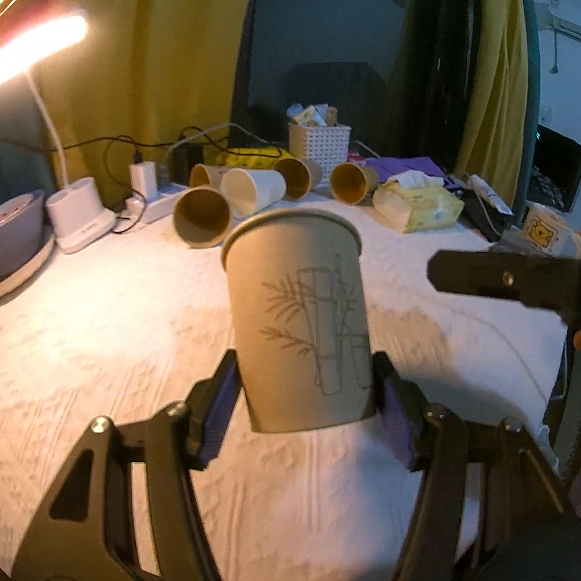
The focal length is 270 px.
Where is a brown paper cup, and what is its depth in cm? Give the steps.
Location: (292, 269)
Opposite edges: (234, 327), (365, 310)
Apparent span = sqrt((365 - 234)^2 + (327 - 310)^2) = 132 px
True span: about 5.2 cm
Depth = focal length * true span / apparent span = 270 * 5.2 / 132 = 10.6 cm
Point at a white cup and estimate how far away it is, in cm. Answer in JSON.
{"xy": [250, 190], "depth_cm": 33.4}
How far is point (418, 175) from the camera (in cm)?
36.9
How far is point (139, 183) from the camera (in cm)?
33.3
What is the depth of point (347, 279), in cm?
10.4
